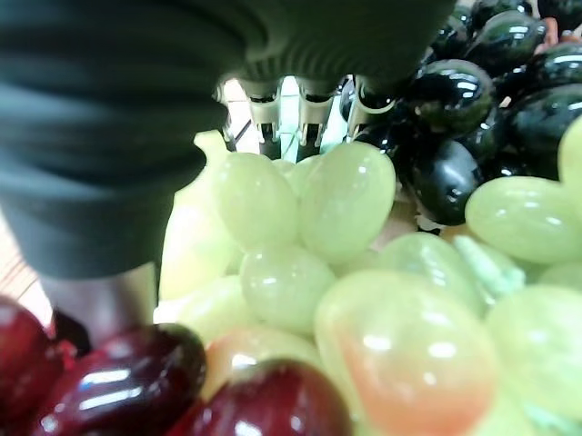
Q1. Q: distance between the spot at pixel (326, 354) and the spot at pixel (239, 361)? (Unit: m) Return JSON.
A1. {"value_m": 0.022}

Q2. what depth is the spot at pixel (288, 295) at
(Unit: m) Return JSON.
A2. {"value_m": 0.081}

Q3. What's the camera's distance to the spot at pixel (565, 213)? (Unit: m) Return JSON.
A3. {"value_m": 0.074}

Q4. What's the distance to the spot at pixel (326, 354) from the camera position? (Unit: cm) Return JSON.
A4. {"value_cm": 7.4}

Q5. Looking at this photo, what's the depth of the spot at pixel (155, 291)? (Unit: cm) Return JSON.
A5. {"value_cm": 6.9}

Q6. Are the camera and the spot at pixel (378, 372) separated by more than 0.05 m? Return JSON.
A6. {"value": true}

